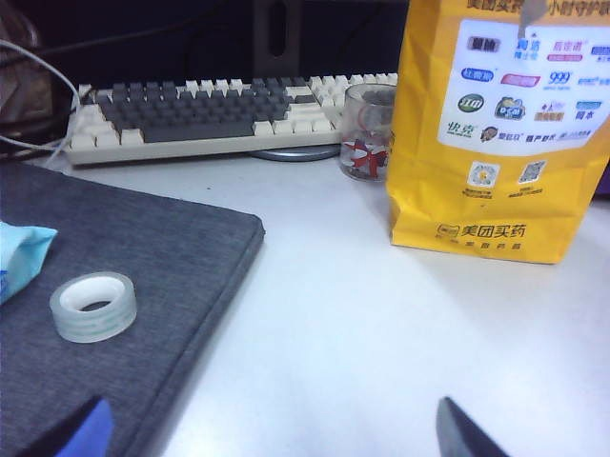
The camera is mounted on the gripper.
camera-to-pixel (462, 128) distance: 0.312 m
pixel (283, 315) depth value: 0.317 m
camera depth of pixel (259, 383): 0.270 m
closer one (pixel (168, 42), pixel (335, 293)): pixel (335, 293)
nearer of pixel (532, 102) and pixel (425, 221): pixel (532, 102)
